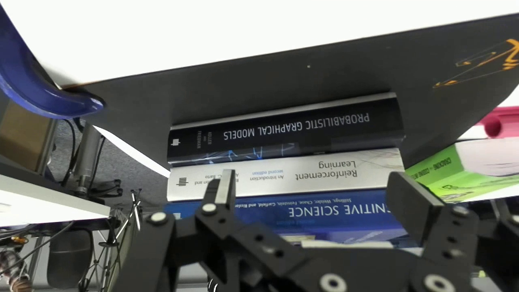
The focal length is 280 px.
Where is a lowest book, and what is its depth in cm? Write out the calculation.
Location: (350, 124)
Edges: (168, 146), (401, 118)
Span in the image = √((401 - 168)² + (146 - 118)²) = 235 px
True span ≈ 23.7 cm
Distance = focal length · true span / span in the image = 280 · 23.7 / 235 = 28.2 cm
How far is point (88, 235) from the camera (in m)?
2.69
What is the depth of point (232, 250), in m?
0.10
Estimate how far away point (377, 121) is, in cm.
26.2
